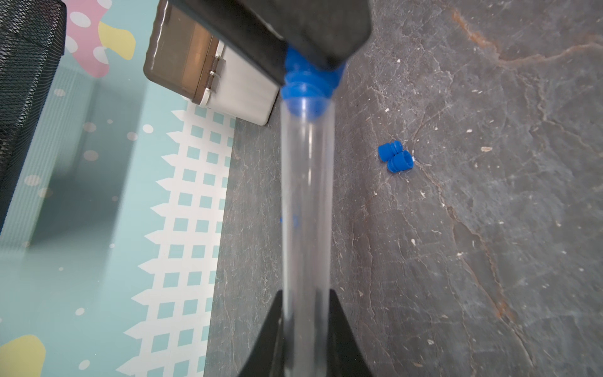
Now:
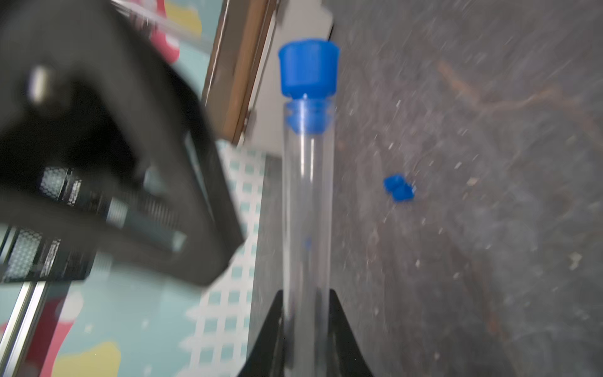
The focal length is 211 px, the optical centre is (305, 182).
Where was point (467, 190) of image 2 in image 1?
[479, 159]
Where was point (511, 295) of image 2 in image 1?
[526, 276]
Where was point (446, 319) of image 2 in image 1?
[444, 302]
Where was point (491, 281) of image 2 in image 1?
[502, 261]
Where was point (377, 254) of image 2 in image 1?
[365, 231]
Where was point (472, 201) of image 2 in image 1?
[485, 171]
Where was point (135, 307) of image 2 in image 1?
[66, 293]
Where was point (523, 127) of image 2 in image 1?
[556, 85]
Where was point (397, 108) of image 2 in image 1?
[397, 66]
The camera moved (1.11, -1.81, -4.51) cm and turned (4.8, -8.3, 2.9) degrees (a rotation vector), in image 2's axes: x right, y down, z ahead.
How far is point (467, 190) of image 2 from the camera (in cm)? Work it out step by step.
Match in image 1: (479, 159)
Lens distortion: small
Without the rotation = (479, 159) rotated by (-4.8, 8.3, -2.9) degrees = (535, 164)
Disparity in x = 535 - 467 = 68 px
Pixels from centre = 535 - 305 = 230 px
Depth = (focal length · move right - pixels from centre · move ahead) / disparity = (211 · 1.11 - 230 · (-4.51)) / 68 = (234.21 - (-1037.3)) / 68 = 1271.51 / 68 = 18.7 cm
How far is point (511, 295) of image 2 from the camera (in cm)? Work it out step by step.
Match in image 1: (526, 276)
Lens distortion: small, but non-square pixels can throw off triangulation
Estimated depth ≈ 15.1 cm
